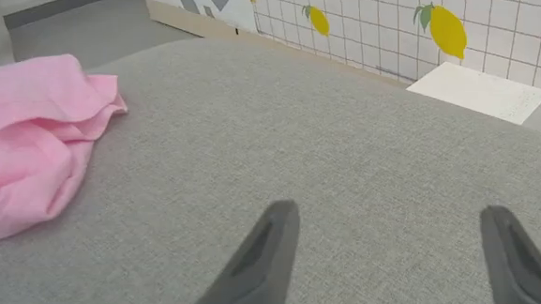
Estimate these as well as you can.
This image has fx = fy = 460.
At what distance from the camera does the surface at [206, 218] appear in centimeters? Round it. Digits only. 25
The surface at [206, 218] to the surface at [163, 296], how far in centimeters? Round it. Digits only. 5
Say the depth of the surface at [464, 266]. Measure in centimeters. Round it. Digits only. 19
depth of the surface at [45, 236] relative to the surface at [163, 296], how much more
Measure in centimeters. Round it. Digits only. 5
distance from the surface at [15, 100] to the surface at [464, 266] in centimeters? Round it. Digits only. 26
